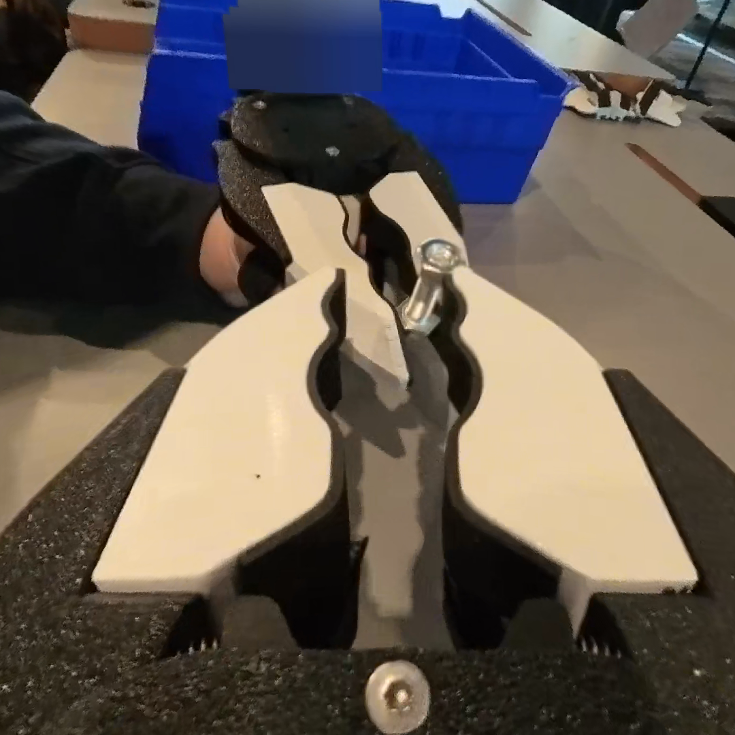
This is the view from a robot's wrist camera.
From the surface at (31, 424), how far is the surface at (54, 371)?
Around 3.0 centimetres.
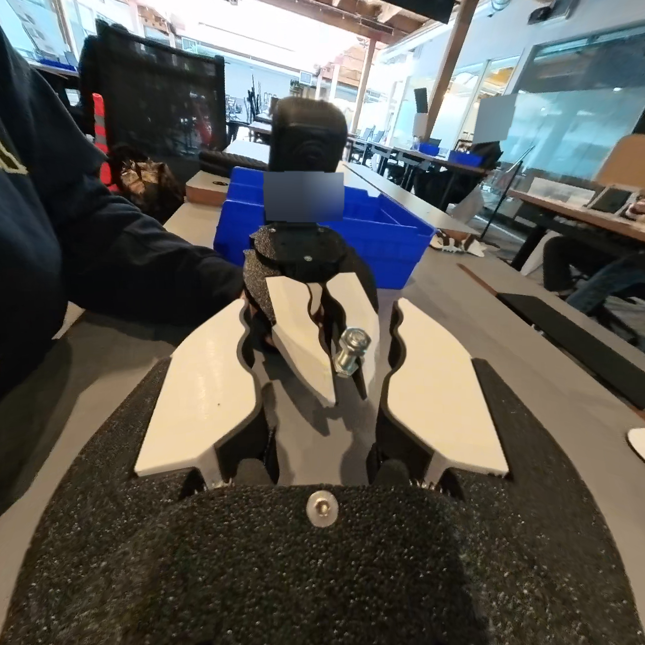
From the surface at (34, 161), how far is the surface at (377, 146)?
Around 487.8 centimetres.
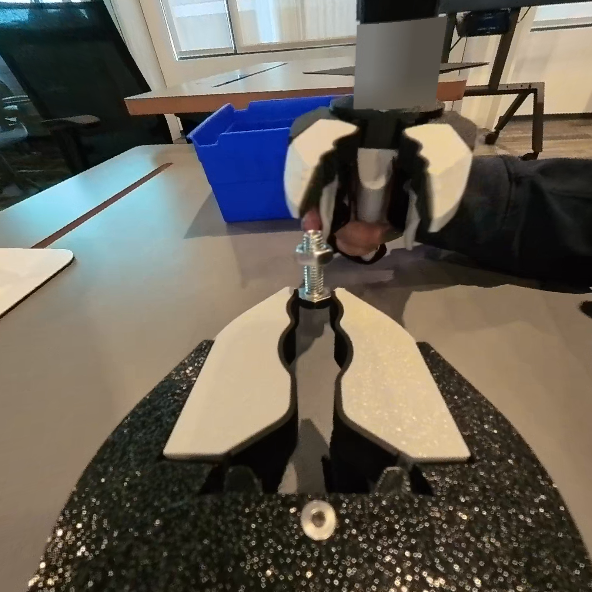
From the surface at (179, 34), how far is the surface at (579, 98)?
Around 434.8 centimetres.
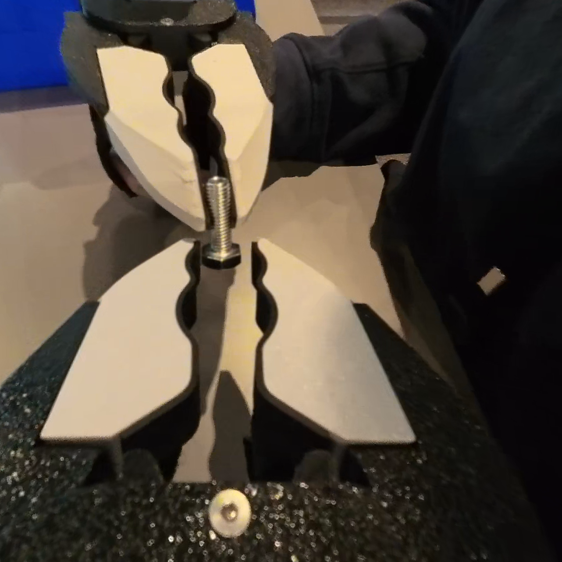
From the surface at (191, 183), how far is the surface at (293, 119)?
Around 18.4 centimetres.
